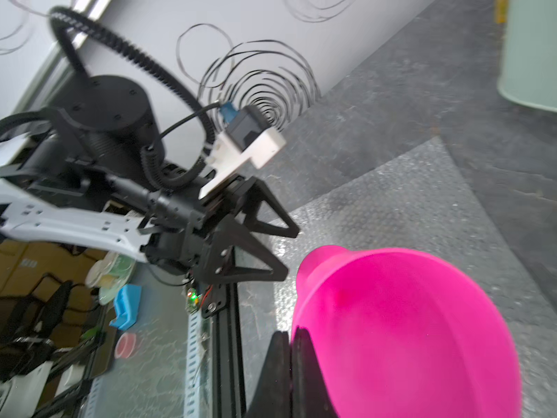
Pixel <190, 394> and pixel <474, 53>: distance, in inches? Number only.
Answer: 27.7
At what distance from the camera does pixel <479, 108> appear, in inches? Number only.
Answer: 12.3
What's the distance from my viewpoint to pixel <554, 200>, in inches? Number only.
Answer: 8.9
